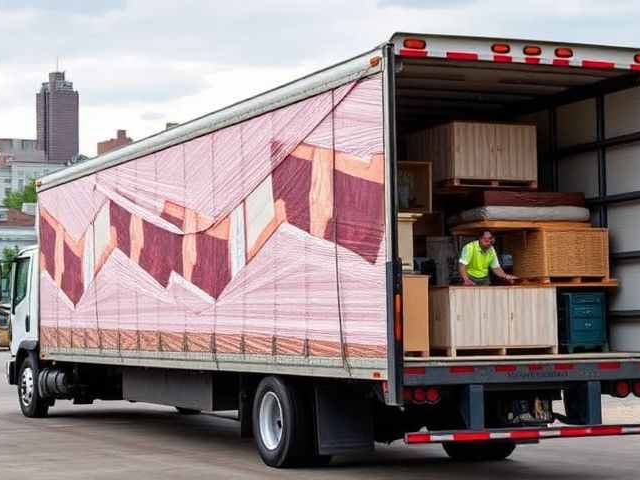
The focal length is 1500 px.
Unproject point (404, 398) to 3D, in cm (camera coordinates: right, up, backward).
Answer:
(68, -127, -1203)

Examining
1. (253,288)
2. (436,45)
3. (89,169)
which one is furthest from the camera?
(89,169)

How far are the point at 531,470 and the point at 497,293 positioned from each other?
90.7 inches

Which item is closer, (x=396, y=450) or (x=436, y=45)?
(x=436, y=45)

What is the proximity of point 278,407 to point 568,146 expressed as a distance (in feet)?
12.3

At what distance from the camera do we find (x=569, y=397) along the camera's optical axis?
1309cm

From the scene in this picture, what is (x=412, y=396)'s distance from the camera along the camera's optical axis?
39.8ft

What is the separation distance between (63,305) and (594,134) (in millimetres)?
8604

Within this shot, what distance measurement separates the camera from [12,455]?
16.0m

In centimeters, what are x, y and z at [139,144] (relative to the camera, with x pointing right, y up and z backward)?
(-206, 109, -1718)

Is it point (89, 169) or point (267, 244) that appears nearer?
point (267, 244)

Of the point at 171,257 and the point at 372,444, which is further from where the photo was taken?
the point at 171,257

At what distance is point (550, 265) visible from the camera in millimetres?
13402

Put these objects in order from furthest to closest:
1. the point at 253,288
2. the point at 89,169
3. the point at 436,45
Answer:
the point at 89,169, the point at 253,288, the point at 436,45

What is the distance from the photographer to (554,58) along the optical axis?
12652 mm

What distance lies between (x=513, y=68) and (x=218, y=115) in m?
3.34

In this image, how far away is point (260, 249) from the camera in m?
14.2

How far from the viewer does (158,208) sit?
16480 mm

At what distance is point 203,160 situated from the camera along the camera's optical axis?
606 inches

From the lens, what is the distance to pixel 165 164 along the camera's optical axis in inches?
644

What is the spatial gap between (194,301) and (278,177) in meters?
2.37

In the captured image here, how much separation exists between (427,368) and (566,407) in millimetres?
1690

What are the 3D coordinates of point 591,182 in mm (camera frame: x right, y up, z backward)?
(2564, 543, -14180)
